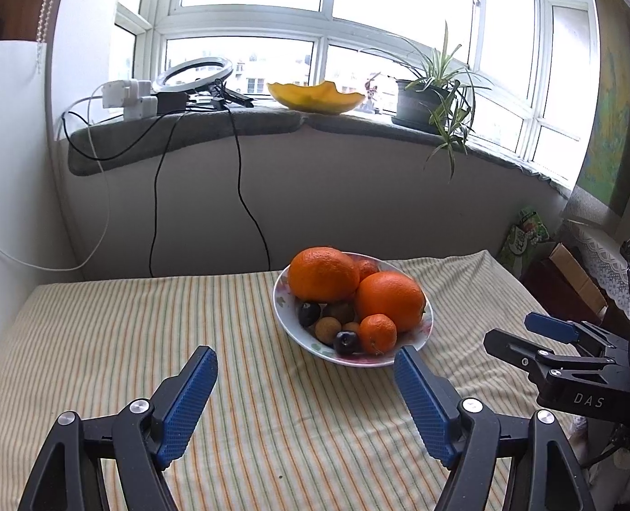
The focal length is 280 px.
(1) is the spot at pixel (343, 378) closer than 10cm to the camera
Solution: no
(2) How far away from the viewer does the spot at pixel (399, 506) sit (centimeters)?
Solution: 13.7cm
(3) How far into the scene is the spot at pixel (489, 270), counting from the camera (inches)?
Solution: 16.8in
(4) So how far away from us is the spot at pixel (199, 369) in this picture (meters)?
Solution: 0.090m
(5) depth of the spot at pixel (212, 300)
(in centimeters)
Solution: 30.5cm
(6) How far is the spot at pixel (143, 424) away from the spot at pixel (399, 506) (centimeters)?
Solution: 19.5cm
